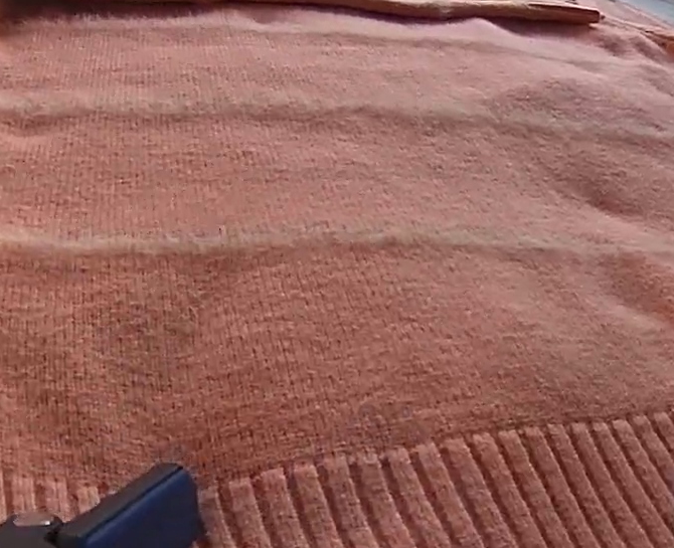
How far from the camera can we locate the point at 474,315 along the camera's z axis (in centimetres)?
21.0

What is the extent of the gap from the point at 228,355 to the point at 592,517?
0.096m

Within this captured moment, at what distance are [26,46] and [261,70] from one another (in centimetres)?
11.1

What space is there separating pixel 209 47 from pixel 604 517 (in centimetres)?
26.4

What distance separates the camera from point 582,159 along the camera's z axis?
31.2cm

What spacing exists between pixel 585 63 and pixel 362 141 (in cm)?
19.3

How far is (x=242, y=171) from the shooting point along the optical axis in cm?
25.5

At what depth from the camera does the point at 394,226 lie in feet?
0.782

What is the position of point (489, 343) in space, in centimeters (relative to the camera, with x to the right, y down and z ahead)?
(4.1, 1.9, 20.1)

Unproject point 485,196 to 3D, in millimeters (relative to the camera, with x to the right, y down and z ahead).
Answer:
(54, -29, 270)

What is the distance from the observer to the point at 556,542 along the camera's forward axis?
154 millimetres

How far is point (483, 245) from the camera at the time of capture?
0.786 ft

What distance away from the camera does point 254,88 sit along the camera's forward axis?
0.303 meters

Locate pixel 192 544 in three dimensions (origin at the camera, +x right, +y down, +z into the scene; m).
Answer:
(-0.030, 0.053, 0.140)

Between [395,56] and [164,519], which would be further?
[395,56]

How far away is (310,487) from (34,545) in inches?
3.05

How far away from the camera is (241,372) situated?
0.181 m

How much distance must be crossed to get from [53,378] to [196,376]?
0.035 meters

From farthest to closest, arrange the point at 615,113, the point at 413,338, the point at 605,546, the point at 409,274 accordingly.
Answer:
the point at 615,113
the point at 409,274
the point at 413,338
the point at 605,546

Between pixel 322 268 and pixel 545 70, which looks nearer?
pixel 322 268

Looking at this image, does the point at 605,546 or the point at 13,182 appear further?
the point at 13,182

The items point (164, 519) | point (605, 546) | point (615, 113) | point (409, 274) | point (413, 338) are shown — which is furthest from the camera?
point (615, 113)

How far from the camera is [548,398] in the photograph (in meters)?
0.188
